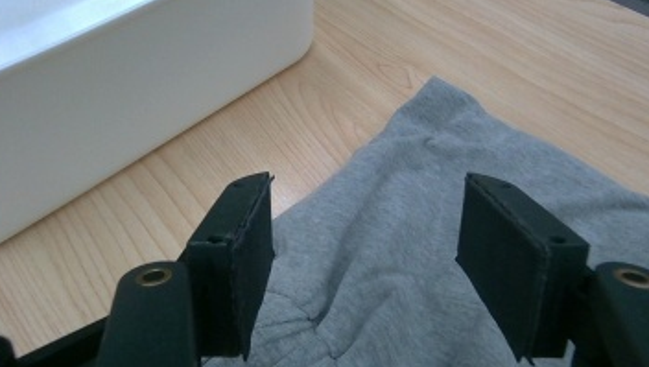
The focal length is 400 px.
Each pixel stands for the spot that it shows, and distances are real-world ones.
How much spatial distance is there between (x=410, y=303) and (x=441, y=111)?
0.10m

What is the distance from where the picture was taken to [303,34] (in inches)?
10.49

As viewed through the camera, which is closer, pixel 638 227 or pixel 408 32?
pixel 638 227

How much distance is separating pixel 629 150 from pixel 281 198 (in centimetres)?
20.6

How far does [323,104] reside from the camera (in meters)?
0.26

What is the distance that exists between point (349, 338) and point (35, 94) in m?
0.17

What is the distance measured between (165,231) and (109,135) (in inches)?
2.36

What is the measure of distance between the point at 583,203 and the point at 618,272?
0.12 m

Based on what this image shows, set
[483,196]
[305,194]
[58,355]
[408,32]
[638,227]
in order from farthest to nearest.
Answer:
1. [408,32]
2. [305,194]
3. [638,227]
4. [483,196]
5. [58,355]

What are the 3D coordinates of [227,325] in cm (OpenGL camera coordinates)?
(-1.8, -2.6, -7.5)

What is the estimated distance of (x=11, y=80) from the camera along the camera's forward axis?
169 mm

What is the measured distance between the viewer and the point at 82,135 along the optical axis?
0.679 ft

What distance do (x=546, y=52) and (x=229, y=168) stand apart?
0.769 ft

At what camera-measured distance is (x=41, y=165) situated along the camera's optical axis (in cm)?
20.2

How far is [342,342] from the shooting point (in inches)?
5.46

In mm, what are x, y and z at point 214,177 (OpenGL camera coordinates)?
(-63, 3, -233)

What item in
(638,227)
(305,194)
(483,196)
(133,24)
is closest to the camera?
(483,196)

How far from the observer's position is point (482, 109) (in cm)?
21.2

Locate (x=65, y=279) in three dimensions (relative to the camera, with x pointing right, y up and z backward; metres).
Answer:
(-0.131, -0.048, -0.205)

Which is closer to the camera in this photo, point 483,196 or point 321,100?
point 483,196

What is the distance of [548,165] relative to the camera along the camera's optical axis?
0.18m

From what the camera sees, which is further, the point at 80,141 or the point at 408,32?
the point at 408,32

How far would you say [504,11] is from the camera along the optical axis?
1.003 ft
